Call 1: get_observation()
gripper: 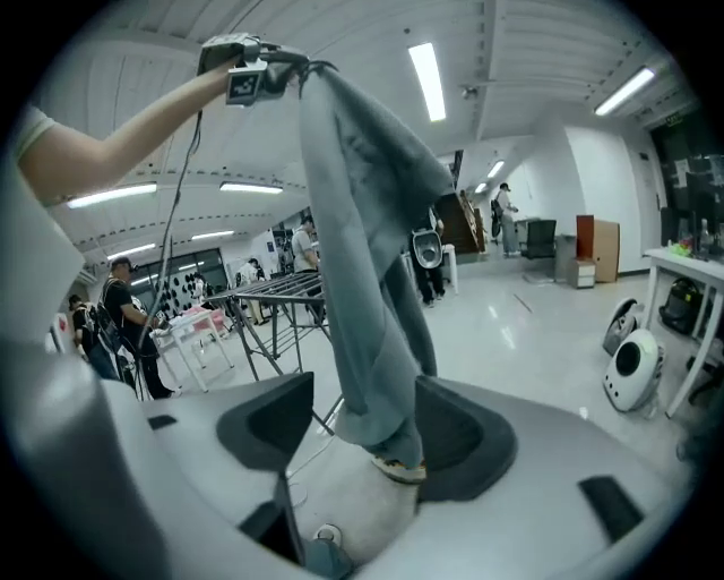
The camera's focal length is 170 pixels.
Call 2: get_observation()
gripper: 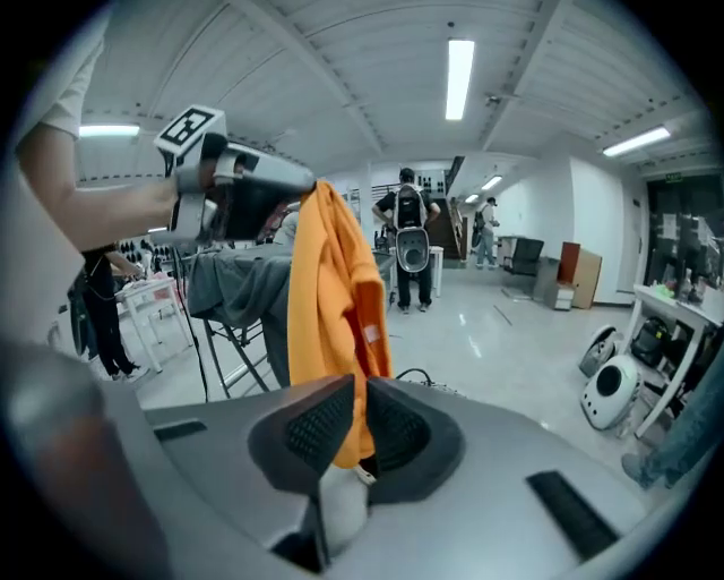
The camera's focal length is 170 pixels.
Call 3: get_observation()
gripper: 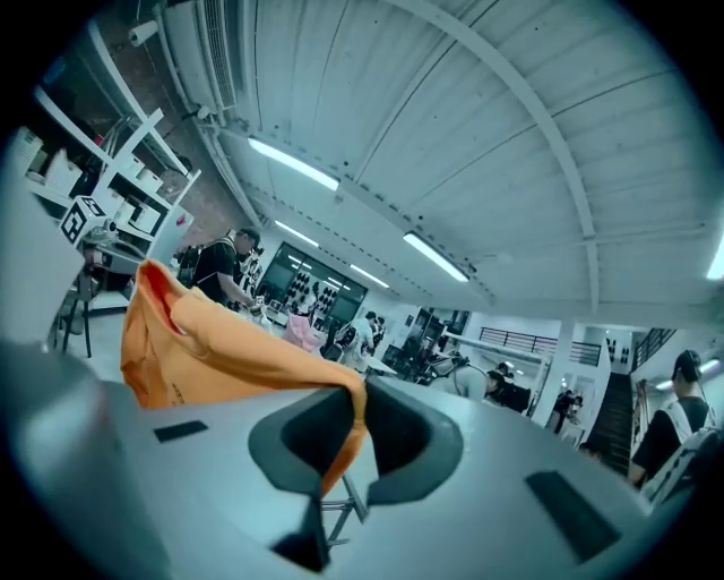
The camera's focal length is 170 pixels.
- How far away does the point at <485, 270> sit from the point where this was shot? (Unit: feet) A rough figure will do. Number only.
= 8
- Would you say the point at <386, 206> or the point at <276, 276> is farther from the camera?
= point at <276, 276>
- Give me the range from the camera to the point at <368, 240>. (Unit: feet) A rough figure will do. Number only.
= 11
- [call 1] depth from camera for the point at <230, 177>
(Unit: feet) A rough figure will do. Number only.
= 7
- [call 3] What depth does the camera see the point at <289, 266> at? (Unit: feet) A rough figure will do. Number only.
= 15
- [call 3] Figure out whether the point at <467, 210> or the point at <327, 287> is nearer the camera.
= point at <467, 210>
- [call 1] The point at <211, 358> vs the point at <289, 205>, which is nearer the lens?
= point at <211, 358>
